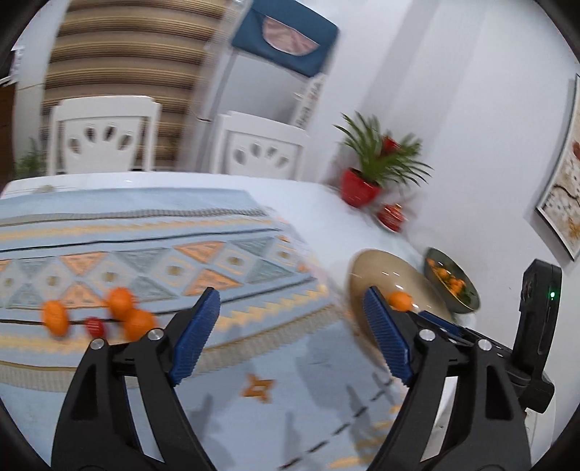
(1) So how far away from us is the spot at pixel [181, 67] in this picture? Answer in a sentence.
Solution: The camera is 113.2 cm from the spot at pixel [181, 67].
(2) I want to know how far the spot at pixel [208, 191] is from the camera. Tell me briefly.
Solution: Close to 50.3 cm.
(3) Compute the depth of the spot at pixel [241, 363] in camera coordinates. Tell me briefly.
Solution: Around 22.9 cm.
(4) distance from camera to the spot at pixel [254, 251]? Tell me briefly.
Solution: 38.7 cm or so.
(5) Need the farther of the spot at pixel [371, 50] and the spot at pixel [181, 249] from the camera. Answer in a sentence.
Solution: The spot at pixel [371, 50], it's more distant.
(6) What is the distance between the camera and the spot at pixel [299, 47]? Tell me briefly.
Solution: Depth: 86.8 cm.
